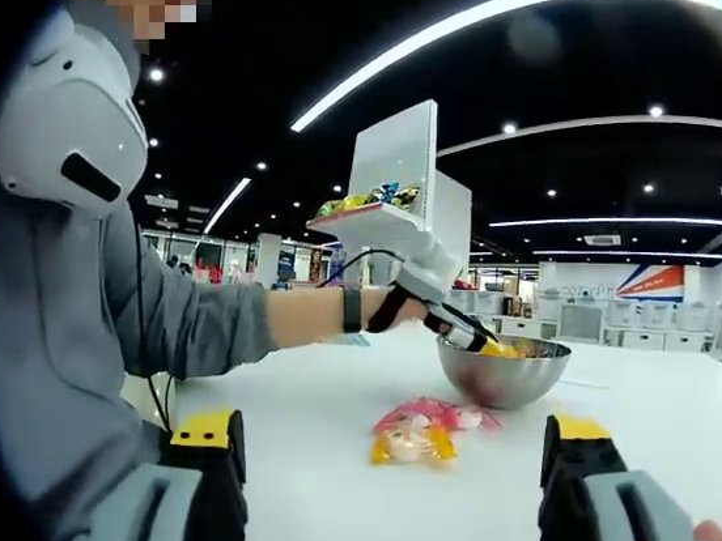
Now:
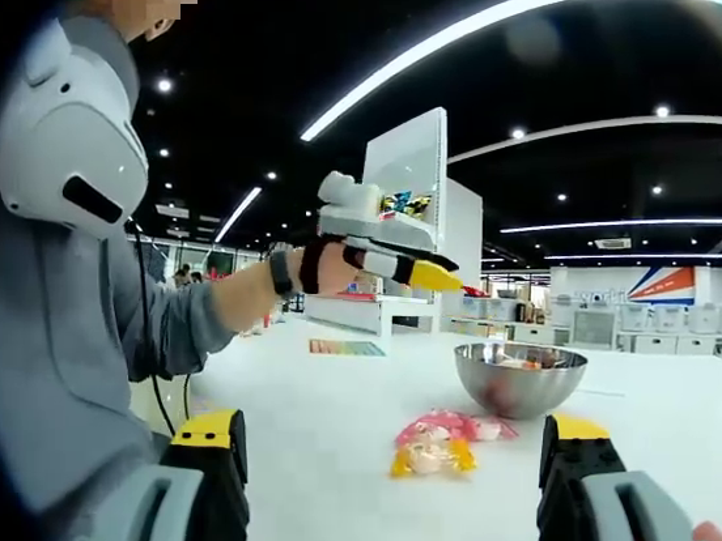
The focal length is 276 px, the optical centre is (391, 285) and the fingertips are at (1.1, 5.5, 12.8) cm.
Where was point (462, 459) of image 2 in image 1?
[440, 447]
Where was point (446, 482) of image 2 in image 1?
[427, 471]
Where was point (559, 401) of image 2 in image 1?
[543, 391]
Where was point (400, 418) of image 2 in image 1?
[382, 406]
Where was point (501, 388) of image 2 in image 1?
[483, 377]
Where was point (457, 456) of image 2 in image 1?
[434, 444]
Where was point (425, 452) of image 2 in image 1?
[403, 440]
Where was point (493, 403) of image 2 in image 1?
[475, 392]
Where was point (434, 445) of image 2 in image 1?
[413, 432]
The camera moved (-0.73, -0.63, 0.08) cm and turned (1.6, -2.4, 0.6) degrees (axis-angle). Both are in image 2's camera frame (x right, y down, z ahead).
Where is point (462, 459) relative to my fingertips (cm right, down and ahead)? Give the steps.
Match in image 1: (440, 447)
Lens distortion: too large to triangulate
Depth ≈ 20.7 cm
Right of the camera ≈ 6.4 cm
Down from the camera ≈ 15.7 cm
Offset = (right, down, depth) - fingertips = (6.4, 15.7, 20.7) - (1.1, 5.5, 12.8) = (5.3, 10.2, 7.9) cm
Between the fingers? no
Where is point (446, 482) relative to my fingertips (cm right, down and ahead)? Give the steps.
Match in image 1: (427, 471)
Lens distortion: too large to triangulate
Depth ≈ 19.1 cm
Right of the camera ≈ 4.8 cm
Down from the camera ≈ 17.2 cm
Offset = (right, down, depth) - fingertips = (4.8, 17.2, 19.1) - (1.1, 5.5, 12.8) = (3.7, 11.7, 6.3) cm
Between the fingers? no
